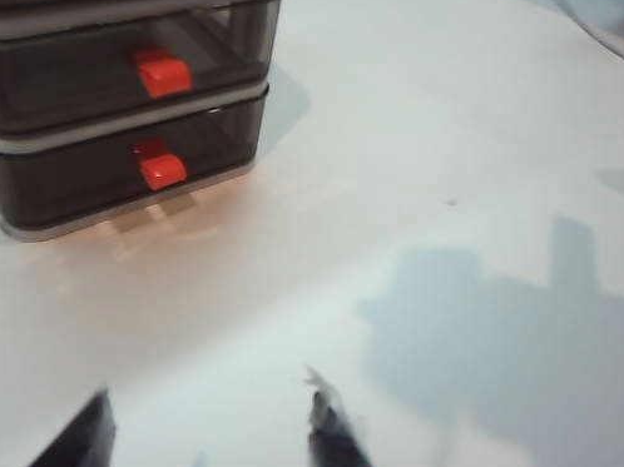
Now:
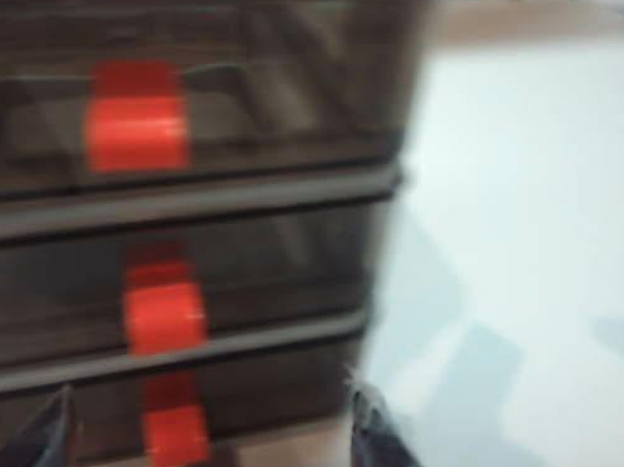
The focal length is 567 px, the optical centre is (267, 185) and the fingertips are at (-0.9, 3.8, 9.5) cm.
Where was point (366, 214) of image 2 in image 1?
[266, 9]
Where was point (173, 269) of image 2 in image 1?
[161, 51]
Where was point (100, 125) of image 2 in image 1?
out of view
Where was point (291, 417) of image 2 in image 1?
[222, 166]
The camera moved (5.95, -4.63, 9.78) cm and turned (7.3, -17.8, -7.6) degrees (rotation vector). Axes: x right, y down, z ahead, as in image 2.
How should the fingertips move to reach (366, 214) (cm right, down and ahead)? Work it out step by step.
Same point in image 1: (266, 9)
Lens distortion: small
With the camera's turn undone = (266, 9) rotated by (-7.3, 17.8, 7.6) degrees = (464, 92)
Parallax in y = 92 - 214 = -122 px
Pixels from centre = 92 - 185 = -93 px
Depth = (focal length × move down - pixels from centre × move ahead) / parallax = (567 × (-4.63) - (-93) × 9.78) / (-122) = (-2625.21 - (-909.54)) / (-122) = -1715.67 / (-122) = 14.1 cm
Right of the camera = (x - centre x) × depth / focal length = (366 - 267) × 14.1 / 567 = 2.5 cm
Down from the camera = (y - centre y) × depth / focal length = (214 - 185) × 14.1 / 567 = 0.7 cm
Offset = (right, down, depth) - fingertips = (2.5, 0.7, 14.1) - (-0.9, 3.8, 9.5) = (3.4, -3.1, 4.6) cm
If I closed now, would that point be between the fingertips? no
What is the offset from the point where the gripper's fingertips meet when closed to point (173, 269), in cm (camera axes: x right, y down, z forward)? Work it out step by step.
Same point in image 1: (161, 51)
Lens distortion: small
With the camera's turn undone = (161, 51) rotated by (-7.3, 17.8, 7.6) degrees = (352, 125)
Parallax in x = 352 - 173 = 179 px
Pixels from centre = 352 - 267 = 85 px
Depth = (focal length × move right - pixels from centre × move ahead) / parallax = (567 × 5.95 - 85 × 9.78) / 179 = (3373.65 - 831.3) / 179 = 2542.35 / 179 = 14.2 cm
Right of the camera = (x - centre x) × depth / focal length = (173 - 267) × 14.2 / 567 = -2.4 cm
Down from the camera = (y - centre y) × depth / focal length = (269 - 185) × 14.2 / 567 = 2.1 cm
Offset = (right, down, depth) - fingertips = (-2.4, 2.1, 14.2) - (-0.9, 3.8, 9.5) = (-1.5, -1.7, 4.7) cm
If I closed now, would that point be between the fingertips? no
